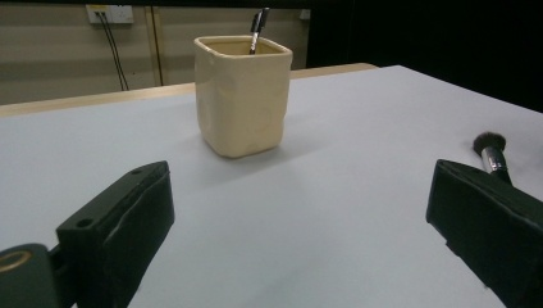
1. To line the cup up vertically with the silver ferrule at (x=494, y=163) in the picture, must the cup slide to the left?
no
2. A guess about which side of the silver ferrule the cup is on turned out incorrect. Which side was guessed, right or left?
right
